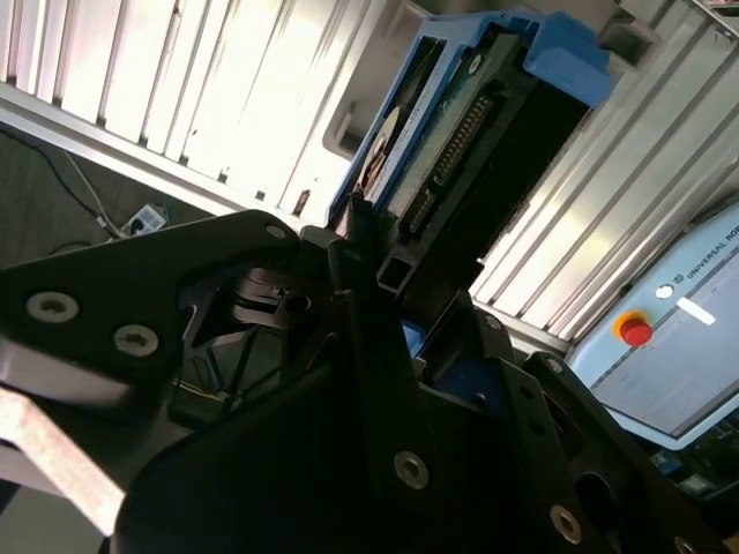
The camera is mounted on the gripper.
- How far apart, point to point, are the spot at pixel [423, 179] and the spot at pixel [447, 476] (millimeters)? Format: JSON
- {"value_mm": 76}
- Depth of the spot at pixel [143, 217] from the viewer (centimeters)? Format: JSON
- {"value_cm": 136.6}
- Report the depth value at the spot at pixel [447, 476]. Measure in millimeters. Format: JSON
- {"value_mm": 74}
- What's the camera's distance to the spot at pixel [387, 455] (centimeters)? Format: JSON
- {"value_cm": 6.5}
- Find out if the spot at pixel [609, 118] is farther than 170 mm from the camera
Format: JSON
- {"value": true}
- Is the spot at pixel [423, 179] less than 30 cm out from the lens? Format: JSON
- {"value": true}
